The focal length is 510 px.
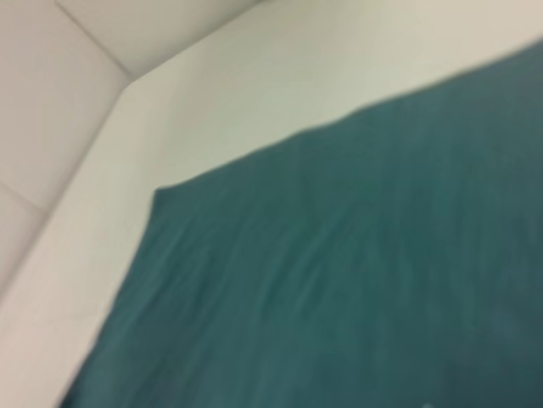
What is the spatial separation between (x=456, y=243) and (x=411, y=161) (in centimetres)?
10.5

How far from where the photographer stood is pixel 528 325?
30.9cm

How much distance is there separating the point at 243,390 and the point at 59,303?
1.308 ft

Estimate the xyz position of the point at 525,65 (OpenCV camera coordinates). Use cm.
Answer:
(21.0, -11.8, 43.9)

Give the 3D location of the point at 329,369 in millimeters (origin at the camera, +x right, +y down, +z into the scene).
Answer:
(39, 119, 377)

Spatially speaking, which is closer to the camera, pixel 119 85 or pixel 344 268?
pixel 344 268

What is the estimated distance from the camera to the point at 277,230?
51.2 cm

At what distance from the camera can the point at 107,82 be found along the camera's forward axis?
109.0 cm

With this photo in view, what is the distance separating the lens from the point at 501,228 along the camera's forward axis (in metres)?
0.361

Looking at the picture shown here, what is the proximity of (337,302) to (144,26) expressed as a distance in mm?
803

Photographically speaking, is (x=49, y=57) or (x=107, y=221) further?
(x=49, y=57)

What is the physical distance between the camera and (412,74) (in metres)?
0.530

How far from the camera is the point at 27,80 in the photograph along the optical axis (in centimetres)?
95.2

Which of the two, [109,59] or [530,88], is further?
[109,59]

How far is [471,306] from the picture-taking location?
0.339 metres

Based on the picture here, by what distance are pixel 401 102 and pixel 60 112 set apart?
0.730 metres

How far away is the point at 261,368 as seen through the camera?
417 mm
